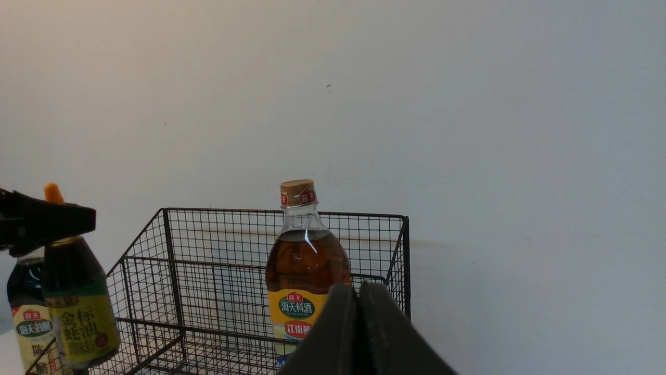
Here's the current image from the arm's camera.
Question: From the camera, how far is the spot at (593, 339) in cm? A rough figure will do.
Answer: About 58 centimeters

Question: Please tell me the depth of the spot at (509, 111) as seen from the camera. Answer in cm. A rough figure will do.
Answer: About 55 centimeters

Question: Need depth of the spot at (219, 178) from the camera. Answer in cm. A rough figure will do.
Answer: About 70 centimeters

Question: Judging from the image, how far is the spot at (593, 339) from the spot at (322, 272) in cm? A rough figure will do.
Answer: About 37 centimeters

